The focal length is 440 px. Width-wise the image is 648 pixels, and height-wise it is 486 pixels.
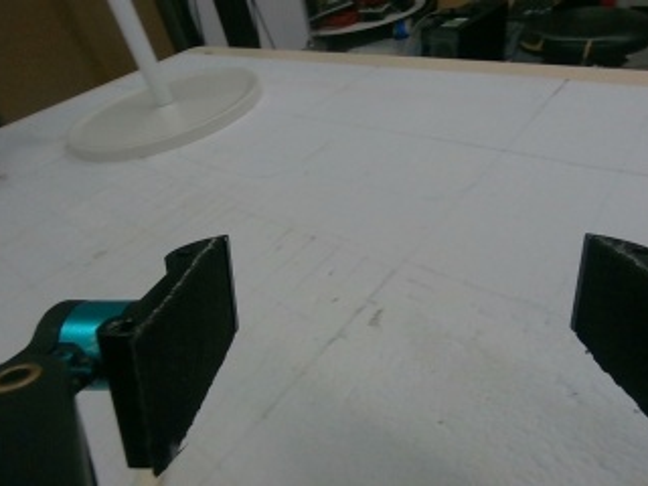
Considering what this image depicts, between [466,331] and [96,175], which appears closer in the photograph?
[466,331]

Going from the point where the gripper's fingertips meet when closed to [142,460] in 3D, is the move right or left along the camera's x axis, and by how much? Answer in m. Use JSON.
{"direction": "left", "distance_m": 0.045}

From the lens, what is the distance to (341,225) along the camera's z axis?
0.854 feet

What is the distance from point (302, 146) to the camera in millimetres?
348

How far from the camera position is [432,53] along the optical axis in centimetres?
166.0

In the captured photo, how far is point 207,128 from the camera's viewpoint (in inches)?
16.17

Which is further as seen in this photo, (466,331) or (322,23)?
(322,23)

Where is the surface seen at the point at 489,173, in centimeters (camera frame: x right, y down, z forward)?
(10.3, -4.4, 26.8)

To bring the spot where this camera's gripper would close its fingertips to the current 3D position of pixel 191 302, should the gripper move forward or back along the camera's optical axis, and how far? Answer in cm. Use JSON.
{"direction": "back", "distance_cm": 3.0}

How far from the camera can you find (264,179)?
1.051ft

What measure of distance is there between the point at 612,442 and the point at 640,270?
9.6 centimetres

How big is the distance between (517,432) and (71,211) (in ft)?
1.136

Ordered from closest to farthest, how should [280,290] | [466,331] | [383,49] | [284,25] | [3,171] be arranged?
[466,331], [280,290], [3,171], [284,25], [383,49]

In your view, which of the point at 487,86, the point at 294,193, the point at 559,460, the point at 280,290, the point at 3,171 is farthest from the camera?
the point at 3,171

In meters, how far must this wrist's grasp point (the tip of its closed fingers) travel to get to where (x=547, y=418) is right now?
0.089

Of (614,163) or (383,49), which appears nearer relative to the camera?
(614,163)

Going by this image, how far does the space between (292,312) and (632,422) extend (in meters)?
0.145

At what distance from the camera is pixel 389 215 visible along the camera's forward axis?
0.259m

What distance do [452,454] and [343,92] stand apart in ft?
1.172

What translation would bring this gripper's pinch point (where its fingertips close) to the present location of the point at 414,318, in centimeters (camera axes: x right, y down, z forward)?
(2.3, 2.6, 8.5)

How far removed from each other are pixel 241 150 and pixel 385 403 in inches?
10.25

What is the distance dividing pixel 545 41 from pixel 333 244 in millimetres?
1037

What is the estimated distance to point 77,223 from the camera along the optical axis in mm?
336

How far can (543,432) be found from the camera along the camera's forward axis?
14.5 cm

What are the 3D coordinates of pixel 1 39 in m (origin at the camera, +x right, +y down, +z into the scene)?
(-1.120, -0.710, 1.611)

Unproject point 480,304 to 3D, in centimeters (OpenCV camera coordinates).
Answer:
(7.1, 2.8, 19.3)

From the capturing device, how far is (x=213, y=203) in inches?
12.23
